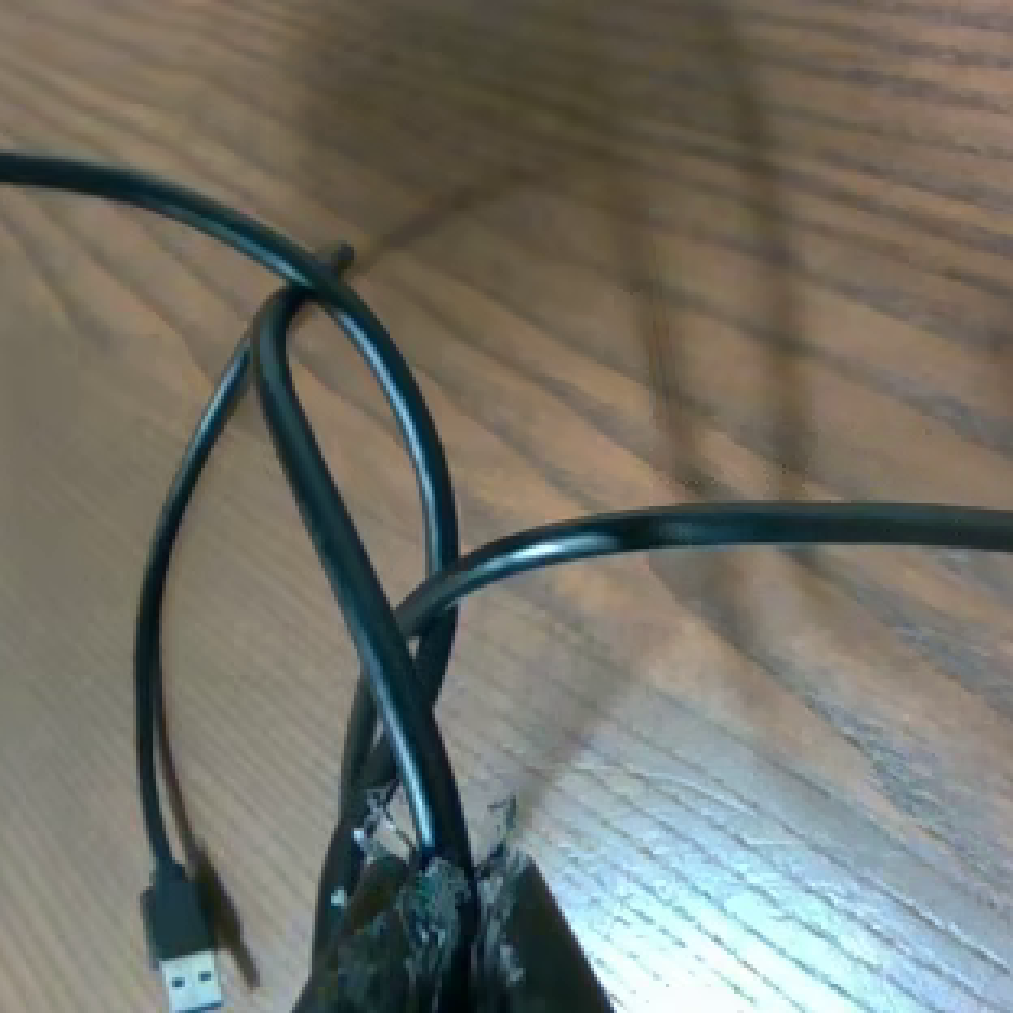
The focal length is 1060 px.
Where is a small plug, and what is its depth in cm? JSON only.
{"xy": [170, 904], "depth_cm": 24.3}
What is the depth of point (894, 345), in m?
0.168
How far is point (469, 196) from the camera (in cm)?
22.8
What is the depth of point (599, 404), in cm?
20.1
